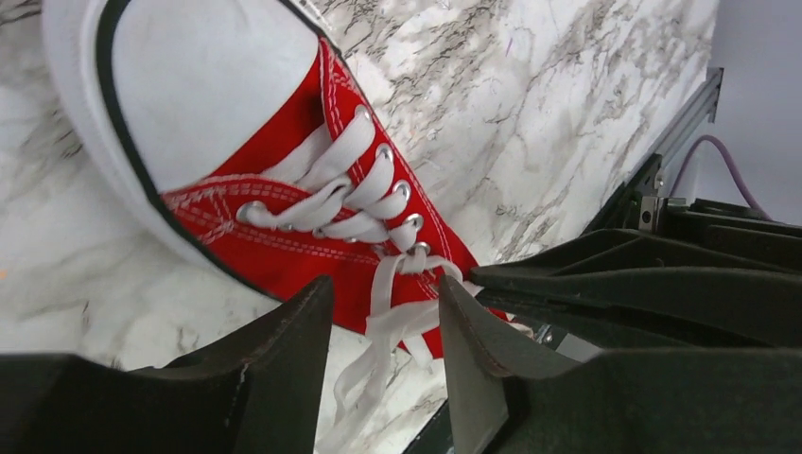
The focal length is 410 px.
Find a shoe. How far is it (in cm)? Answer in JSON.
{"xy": [237, 144], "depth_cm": 11.8}
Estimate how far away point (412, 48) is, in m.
0.21
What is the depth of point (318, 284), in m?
0.13
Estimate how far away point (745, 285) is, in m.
0.13
